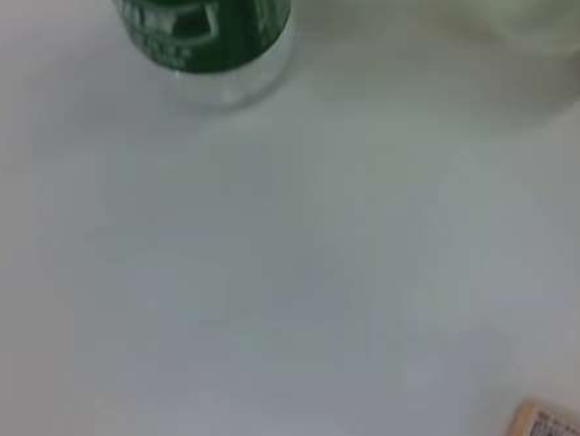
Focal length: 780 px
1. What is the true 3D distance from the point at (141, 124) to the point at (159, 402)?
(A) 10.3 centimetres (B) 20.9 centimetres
A
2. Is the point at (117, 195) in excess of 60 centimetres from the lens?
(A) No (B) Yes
A
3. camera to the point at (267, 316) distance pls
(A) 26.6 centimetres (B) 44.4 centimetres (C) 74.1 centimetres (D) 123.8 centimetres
A
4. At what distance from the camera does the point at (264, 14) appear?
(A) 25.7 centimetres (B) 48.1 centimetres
A
